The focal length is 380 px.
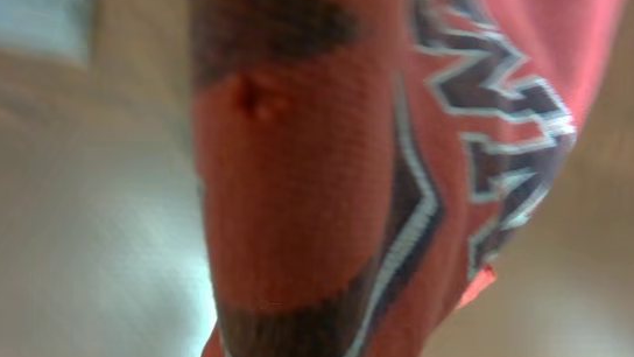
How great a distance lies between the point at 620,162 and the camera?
28.1 cm

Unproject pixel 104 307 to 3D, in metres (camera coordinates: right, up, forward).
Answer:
(-0.124, -0.075, 0.216)

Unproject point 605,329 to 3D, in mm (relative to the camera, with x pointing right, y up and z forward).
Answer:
(245, -128, 318)

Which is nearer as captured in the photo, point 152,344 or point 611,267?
point 152,344

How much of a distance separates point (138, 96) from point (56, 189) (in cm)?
6.6

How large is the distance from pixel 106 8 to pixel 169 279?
0.15 meters

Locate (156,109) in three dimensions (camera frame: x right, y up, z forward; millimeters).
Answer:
(-85, 37, 199)

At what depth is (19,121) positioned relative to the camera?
0.19 metres

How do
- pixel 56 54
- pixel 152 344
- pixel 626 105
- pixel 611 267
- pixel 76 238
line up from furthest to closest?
pixel 611 267
pixel 626 105
pixel 152 344
pixel 76 238
pixel 56 54

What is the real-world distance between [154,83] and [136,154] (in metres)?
0.04

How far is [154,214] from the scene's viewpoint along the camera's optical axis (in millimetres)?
211

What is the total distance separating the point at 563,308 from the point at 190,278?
0.943ft

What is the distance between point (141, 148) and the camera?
0.20 meters

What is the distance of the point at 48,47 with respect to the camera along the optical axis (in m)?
0.16

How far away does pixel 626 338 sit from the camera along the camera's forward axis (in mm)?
327

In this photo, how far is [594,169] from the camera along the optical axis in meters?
0.28

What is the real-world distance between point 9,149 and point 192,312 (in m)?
0.13

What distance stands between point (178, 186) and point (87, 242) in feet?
0.19

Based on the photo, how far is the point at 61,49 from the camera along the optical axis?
16.7 cm

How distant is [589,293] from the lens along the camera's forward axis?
0.997ft

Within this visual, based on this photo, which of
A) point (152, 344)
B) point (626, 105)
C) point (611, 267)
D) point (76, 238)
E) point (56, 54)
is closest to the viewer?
point (56, 54)

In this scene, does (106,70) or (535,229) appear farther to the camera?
(535,229)

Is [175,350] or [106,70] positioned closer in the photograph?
[106,70]
